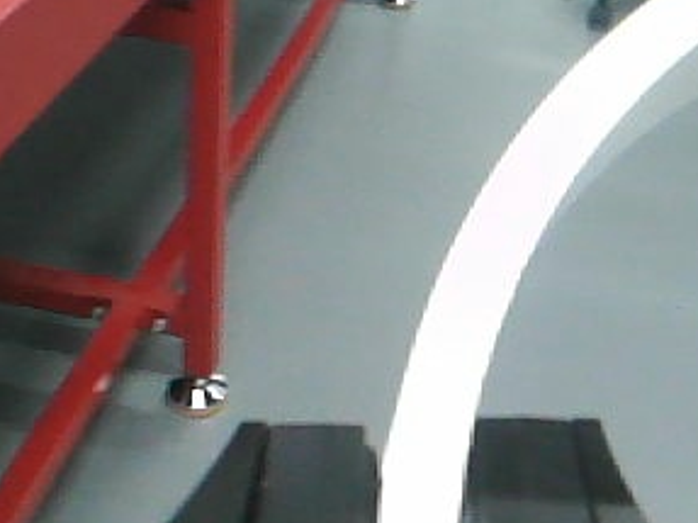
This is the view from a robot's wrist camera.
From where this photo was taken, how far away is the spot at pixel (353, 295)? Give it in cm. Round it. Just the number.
183
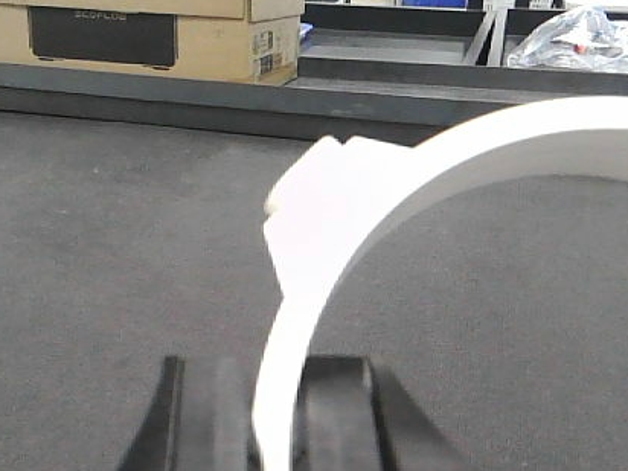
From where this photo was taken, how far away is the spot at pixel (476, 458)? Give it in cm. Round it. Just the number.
53
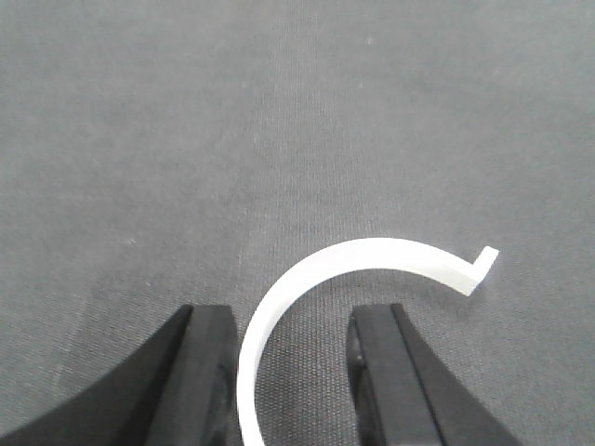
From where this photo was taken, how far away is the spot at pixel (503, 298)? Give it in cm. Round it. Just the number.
27
